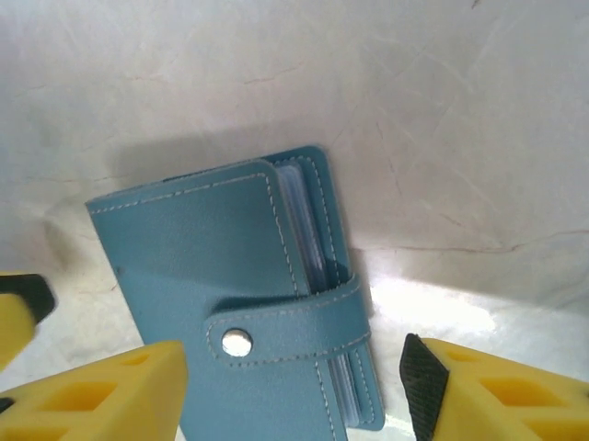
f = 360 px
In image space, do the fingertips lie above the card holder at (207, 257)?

No.

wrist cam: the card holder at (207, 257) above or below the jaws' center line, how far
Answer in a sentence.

According to the wrist camera, the card holder sits relative to the claw's center line at 1.5 cm up.

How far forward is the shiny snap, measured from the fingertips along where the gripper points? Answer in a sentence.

Moving straight along its axis, the tool tip reaches the level of the shiny snap after 1.6 cm.

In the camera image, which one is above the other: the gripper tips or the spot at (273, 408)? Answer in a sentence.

In the camera image, the gripper tips are above the spot at (273, 408).

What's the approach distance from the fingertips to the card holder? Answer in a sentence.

In the pointing direction, the distance still to close between the jaws and the card holder is 2.5 cm.

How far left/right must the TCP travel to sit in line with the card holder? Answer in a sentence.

The off-center distance of the card holder from the gripper centerline is 2.6 cm to the left.

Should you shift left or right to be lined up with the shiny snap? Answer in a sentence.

For alignment with the shiny snap, the direction of travel is left.

